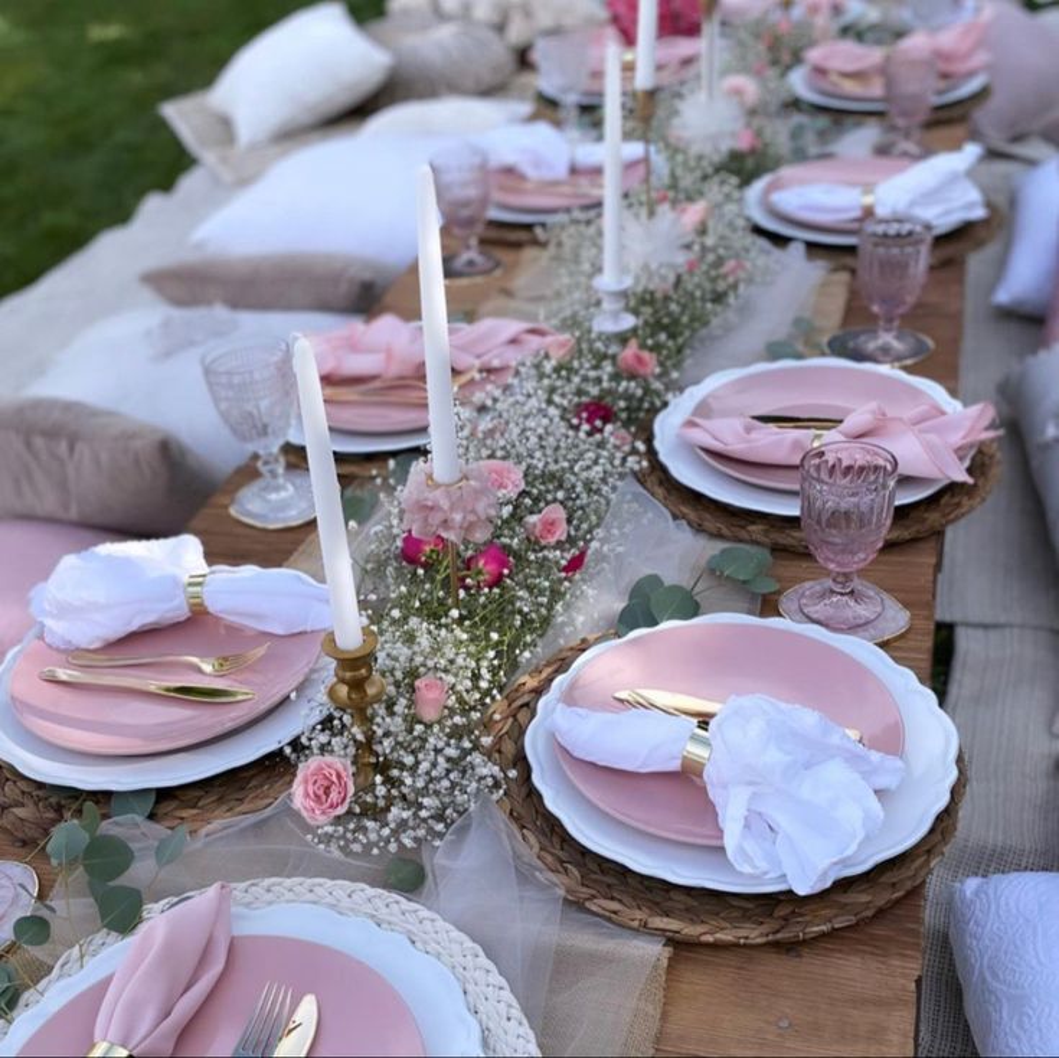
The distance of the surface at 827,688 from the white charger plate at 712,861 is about 0.21 m.
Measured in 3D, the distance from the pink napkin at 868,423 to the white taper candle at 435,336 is 0.60 m.
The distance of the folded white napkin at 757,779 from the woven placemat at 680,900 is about 0.11 m.
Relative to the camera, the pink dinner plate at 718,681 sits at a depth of 1.74 m.
